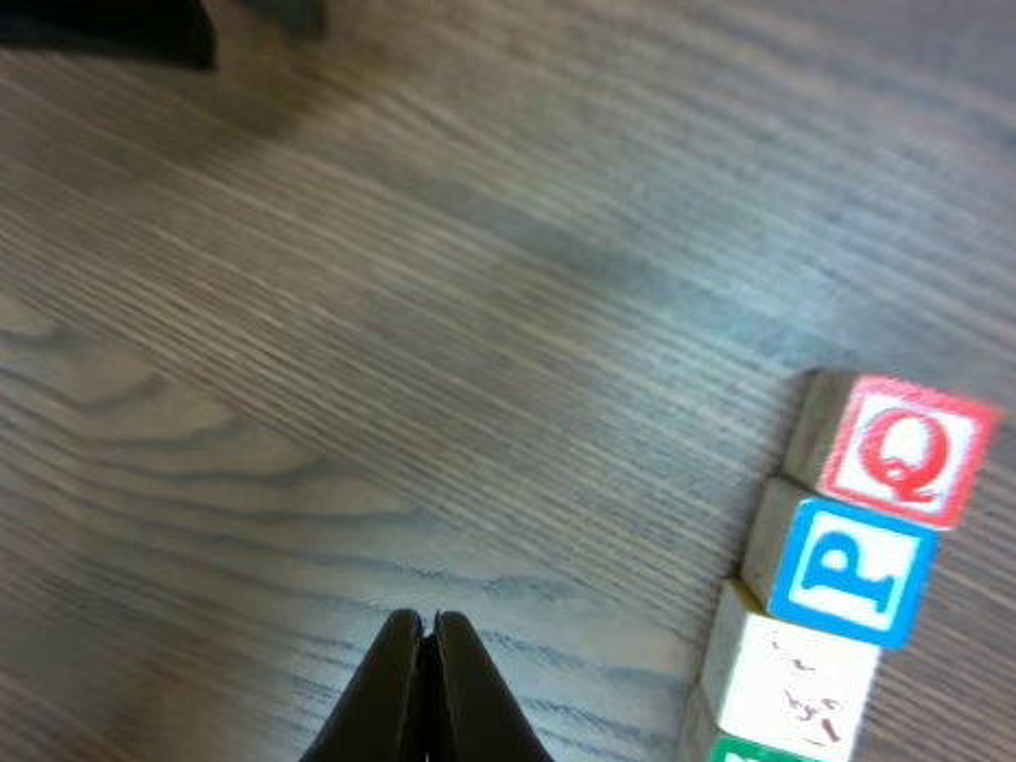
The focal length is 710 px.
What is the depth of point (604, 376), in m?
0.200
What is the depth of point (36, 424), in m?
0.239
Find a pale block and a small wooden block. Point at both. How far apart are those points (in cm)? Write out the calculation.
Pale block: at (787, 675), depth ≈ 16.5 cm
Small wooden block: at (890, 444), depth ≈ 15.8 cm
Difference across the image ≈ 5.8 cm
Depth difference = 16.5 - 15.8 = 0.7 cm
Straight-line distance = √(difference across the image² + depth difference²) = √(5.8² + 0.7²) = 5.8 cm
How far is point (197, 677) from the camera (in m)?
0.232
